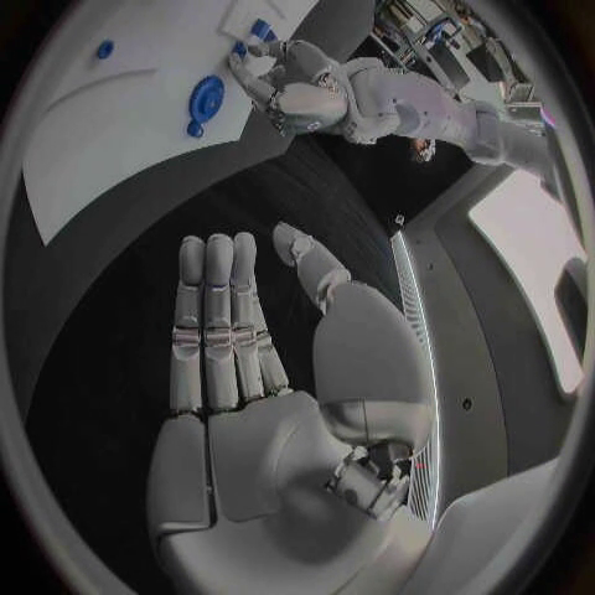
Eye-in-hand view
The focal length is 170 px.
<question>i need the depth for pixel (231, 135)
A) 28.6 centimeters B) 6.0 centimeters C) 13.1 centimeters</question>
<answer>A)</answer>
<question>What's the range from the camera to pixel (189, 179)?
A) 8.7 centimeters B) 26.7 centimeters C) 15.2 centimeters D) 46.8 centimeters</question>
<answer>B)</answer>
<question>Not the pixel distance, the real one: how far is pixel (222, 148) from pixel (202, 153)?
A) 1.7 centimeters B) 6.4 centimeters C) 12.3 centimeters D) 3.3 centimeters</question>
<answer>B)</answer>
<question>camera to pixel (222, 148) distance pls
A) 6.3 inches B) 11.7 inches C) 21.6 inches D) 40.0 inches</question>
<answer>B)</answer>
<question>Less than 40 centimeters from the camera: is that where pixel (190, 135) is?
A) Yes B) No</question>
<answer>A)</answer>
